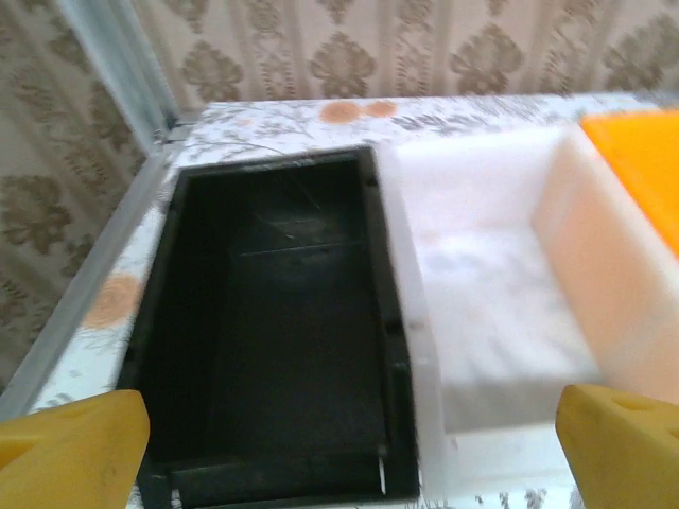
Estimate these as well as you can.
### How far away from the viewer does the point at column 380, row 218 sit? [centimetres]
20.6 cm.

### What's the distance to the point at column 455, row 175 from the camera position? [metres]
0.262 m.

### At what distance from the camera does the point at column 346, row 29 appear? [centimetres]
38.8 cm.

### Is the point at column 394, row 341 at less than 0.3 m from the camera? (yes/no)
Yes.

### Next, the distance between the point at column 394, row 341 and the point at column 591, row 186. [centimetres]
14.6 cm.

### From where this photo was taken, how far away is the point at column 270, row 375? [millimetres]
243 mm.

